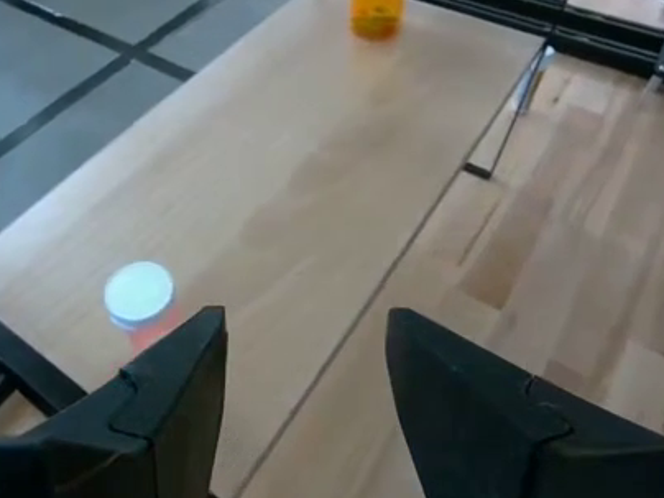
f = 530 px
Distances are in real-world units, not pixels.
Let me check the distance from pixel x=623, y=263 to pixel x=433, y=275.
16.4 centimetres
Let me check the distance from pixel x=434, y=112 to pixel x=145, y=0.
242.1 centimetres
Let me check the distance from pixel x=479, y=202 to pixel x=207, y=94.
28.0 centimetres
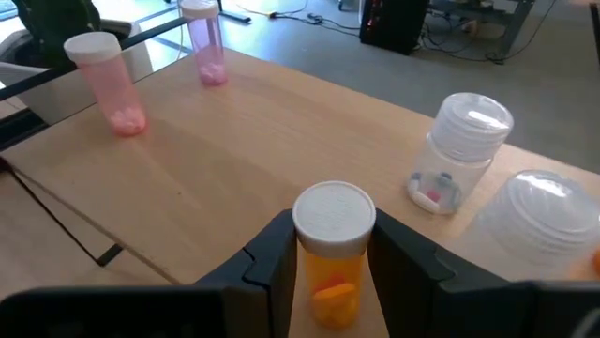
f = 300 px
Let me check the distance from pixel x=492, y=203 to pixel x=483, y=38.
339.9 centimetres
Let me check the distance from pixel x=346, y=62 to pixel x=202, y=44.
234.0 centimetres
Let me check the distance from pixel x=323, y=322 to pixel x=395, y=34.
279.9 centimetres
